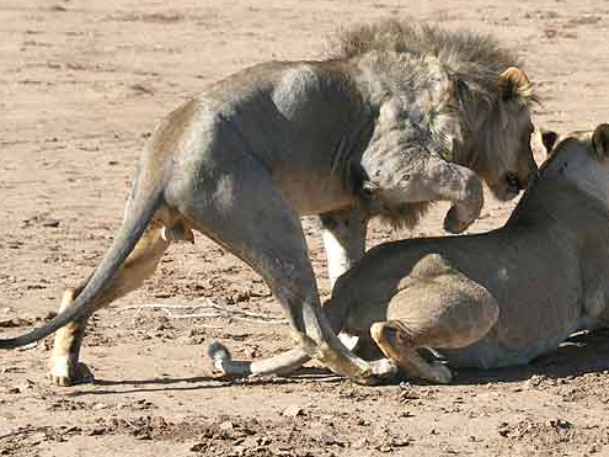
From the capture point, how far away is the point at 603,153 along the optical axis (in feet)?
57.5

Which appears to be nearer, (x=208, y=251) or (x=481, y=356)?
(x=481, y=356)

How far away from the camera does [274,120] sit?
15758mm

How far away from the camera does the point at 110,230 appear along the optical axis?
77.0ft

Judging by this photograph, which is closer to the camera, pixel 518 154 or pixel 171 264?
pixel 518 154

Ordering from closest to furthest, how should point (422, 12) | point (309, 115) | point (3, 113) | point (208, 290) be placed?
point (309, 115), point (208, 290), point (3, 113), point (422, 12)

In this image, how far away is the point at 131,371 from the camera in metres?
16.5

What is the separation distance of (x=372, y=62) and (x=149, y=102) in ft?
51.3

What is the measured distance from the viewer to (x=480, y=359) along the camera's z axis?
1618 centimetres

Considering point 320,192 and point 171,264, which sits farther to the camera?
point 171,264

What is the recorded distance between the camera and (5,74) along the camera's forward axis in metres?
33.7

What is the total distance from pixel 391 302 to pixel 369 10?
2603 cm

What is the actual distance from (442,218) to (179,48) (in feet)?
44.8

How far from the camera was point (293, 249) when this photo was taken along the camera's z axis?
607 inches

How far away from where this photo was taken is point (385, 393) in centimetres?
1530

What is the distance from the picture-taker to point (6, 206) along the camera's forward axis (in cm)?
2460

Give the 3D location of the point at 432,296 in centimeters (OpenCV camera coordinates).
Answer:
(56, 30, 1558)

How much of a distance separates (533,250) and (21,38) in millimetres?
21102

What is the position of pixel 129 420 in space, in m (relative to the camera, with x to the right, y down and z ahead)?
(-0.71, 0.78, 14.53)

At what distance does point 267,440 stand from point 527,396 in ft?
5.72

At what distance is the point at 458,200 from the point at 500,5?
2643 centimetres

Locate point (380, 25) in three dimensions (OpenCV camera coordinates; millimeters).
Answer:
(366, -974, 17108)

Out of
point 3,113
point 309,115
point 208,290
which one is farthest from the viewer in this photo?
point 3,113
